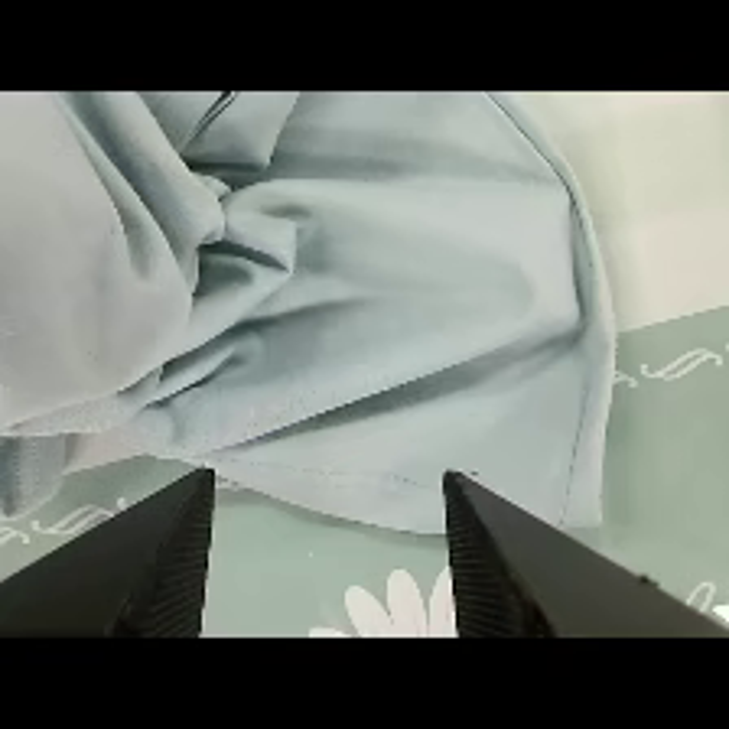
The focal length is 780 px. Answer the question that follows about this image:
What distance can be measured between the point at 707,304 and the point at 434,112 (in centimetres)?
12.6

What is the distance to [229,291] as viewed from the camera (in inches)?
10.77

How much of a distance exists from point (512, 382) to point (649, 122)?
10.6cm

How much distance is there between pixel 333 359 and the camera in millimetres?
289

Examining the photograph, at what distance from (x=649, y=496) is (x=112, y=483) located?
0.208 metres

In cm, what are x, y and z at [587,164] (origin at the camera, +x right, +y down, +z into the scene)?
(9.0, -7.7, 28.4)

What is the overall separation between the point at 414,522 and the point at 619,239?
0.431 ft

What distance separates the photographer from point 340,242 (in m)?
0.284

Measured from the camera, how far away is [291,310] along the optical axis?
0.287 metres

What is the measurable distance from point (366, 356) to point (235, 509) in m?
0.077

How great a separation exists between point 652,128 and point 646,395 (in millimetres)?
99

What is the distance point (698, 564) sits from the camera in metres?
0.313

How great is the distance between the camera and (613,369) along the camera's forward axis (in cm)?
29.8

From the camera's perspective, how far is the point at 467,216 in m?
0.285

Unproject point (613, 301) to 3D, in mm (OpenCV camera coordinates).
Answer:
(103, -29, 294)

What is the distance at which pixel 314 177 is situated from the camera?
0.920 ft

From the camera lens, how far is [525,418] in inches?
11.75

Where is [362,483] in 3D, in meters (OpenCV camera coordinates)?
(0.009, 0.041, 0.299)
